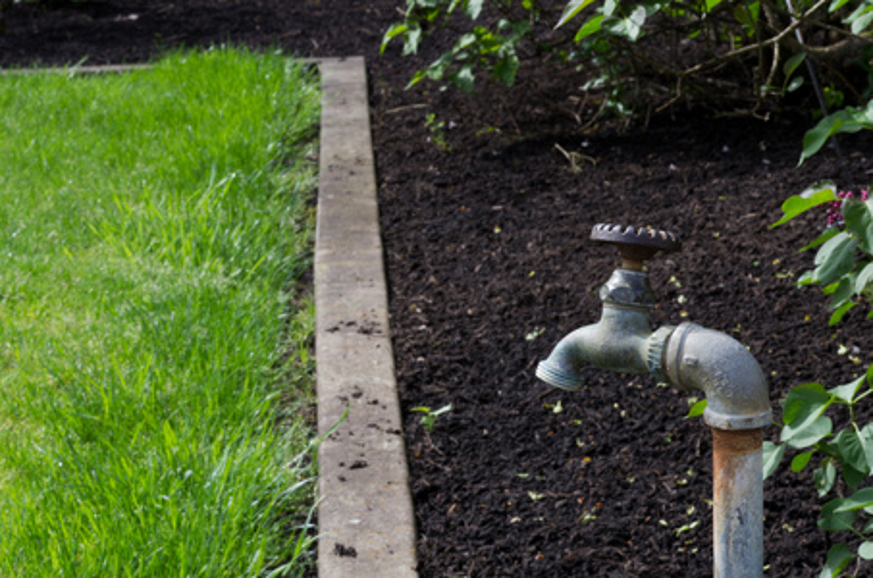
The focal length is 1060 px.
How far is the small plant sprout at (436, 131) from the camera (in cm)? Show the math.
Edges: (433, 113), (440, 150)
Actual span ≈ 16.4 cm
Apparent span = √((440 − 433)² + (150 − 113)²) = 38 px
Distance = focal length × actual span ÷ apparent span = 1060 × 16.4 ÷ 38 = 457.5 cm
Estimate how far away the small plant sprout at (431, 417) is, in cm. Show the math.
Edges: (410, 410), (453, 407)
Actual span ≈ 10.1 cm
Apparent span = √((453 − 410)² + (410 − 407)²) = 43 px
Distance = focal length × actual span ÷ apparent span = 1060 × 10.1 ÷ 43 = 249.0 cm
